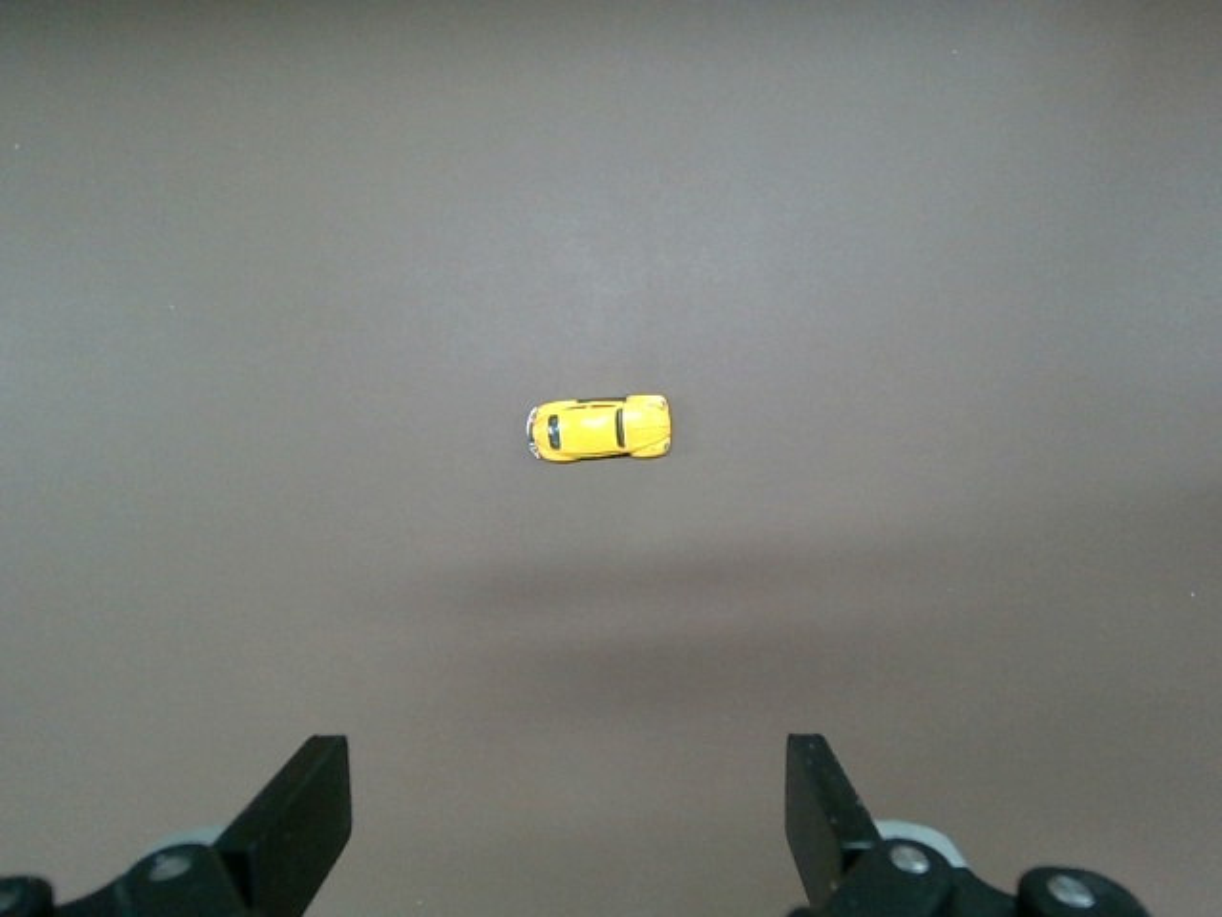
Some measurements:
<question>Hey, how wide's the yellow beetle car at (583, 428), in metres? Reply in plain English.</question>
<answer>The span of the yellow beetle car at (583, 428) from edge to edge is 0.04m.</answer>
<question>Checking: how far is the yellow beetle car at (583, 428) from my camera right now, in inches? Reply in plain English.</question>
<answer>In camera coordinates, the yellow beetle car at (583, 428) has a depth of 22in.</answer>
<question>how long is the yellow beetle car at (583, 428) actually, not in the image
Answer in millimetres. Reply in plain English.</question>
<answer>The overall length of the yellow beetle car at (583, 428) works out to 108mm.</answer>
